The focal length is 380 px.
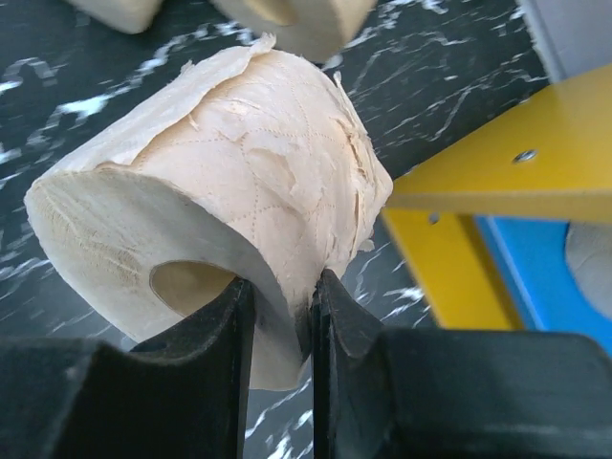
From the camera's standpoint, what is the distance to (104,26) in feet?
0.872

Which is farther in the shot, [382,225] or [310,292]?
[382,225]

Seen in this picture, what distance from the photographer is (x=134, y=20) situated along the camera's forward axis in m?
0.233

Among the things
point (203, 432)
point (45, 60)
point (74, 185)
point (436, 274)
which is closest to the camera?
point (203, 432)

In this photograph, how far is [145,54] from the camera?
273 mm

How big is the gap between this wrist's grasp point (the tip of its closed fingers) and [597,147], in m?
0.136

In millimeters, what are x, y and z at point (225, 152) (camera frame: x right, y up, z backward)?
(-23, 23, -108)

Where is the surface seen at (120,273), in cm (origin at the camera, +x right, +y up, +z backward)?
(-6.5, -1.4, -13.1)

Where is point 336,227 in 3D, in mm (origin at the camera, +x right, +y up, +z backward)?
(11, 2, -136)

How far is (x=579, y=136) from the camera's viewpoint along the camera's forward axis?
0.567ft

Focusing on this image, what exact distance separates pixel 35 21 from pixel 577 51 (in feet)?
1.407

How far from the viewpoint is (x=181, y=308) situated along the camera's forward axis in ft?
0.486

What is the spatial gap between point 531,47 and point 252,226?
0.352 meters

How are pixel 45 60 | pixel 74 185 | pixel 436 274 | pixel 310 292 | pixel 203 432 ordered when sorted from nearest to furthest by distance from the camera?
pixel 203 432, pixel 74 185, pixel 310 292, pixel 45 60, pixel 436 274

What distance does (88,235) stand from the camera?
119 millimetres

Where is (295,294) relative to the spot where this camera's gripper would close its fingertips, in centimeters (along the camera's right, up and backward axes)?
(0.4, -0.3, 2.8)

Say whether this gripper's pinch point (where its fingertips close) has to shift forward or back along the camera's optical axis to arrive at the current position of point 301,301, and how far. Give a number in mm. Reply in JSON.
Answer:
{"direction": "back", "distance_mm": 24}

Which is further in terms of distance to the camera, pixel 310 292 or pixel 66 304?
pixel 66 304

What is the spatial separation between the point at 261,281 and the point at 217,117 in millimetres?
51

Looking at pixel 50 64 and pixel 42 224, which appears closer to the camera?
pixel 42 224

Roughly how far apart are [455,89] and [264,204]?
10.97 inches

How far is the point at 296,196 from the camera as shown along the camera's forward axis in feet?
0.393

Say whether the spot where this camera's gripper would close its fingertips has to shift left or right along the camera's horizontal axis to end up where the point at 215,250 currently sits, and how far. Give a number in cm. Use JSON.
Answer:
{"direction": "left", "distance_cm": 1.9}

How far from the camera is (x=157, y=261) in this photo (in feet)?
0.402

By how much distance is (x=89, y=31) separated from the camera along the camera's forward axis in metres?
0.264

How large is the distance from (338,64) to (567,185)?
215 mm

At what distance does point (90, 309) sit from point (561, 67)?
45.0 cm
